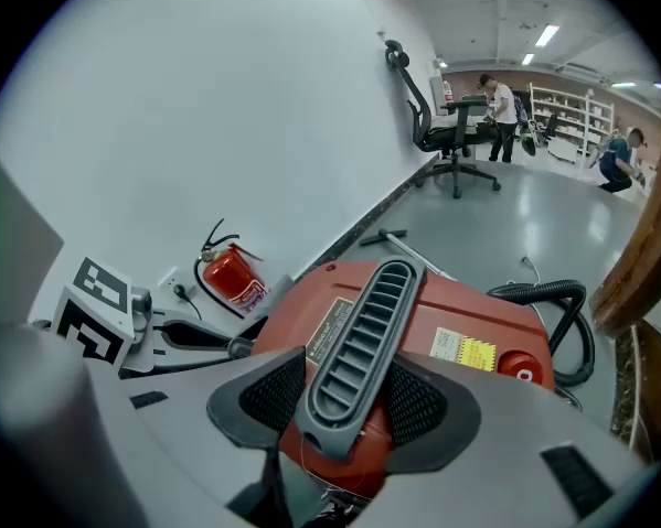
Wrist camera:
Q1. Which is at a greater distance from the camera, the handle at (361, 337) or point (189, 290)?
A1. Point (189, 290).

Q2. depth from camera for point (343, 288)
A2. 148 millimeters.

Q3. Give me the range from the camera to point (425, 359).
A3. 79 millimeters.

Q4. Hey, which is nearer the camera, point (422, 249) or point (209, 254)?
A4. Point (209, 254).

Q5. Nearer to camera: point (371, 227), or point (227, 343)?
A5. Point (227, 343).

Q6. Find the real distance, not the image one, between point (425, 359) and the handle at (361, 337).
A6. 40 millimeters.

